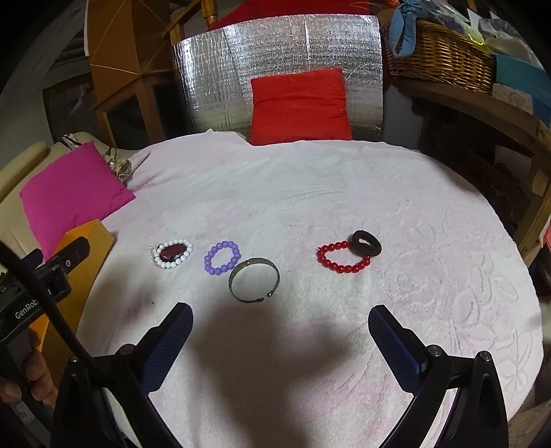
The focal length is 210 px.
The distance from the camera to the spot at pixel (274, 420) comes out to 134mm.
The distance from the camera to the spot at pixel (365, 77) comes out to 662mm.
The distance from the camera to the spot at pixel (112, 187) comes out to 497mm.
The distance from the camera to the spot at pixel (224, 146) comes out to 610mm.
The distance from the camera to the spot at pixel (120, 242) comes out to 355mm.
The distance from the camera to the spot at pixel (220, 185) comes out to 451mm.
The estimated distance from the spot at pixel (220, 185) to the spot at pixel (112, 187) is 399mm.
